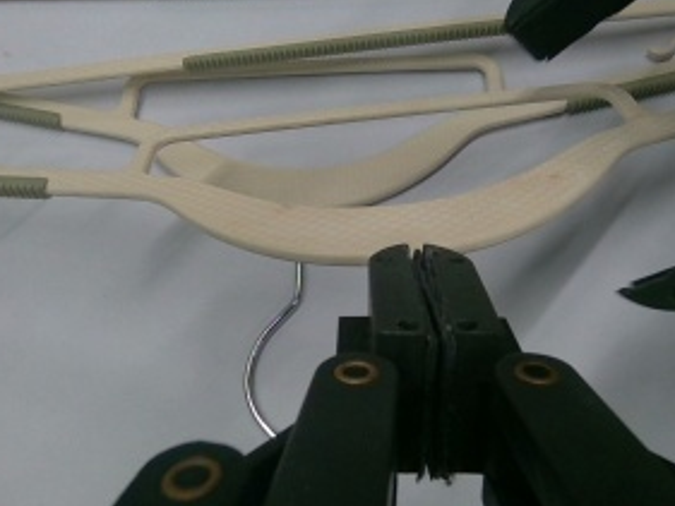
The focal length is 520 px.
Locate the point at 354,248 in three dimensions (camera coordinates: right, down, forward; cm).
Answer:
(0.4, -0.1, 11.3)

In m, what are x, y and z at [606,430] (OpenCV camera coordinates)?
(0.031, 0.021, 0.059)

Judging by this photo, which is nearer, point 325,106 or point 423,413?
point 423,413

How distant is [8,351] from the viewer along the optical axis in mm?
183

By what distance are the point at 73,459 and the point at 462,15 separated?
0.732ft

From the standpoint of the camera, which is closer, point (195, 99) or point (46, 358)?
point (46, 358)

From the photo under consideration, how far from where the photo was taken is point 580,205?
7.16 inches

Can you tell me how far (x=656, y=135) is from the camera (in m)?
0.136

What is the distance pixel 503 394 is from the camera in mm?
67

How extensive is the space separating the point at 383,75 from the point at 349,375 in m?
0.168

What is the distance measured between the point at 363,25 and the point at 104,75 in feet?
0.370

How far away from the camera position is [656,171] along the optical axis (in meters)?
0.184

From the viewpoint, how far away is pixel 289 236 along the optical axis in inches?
4.58

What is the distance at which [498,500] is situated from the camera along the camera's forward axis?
71 millimetres

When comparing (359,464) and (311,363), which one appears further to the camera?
(311,363)

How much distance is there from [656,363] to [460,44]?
144 millimetres

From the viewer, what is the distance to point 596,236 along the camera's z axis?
177 millimetres
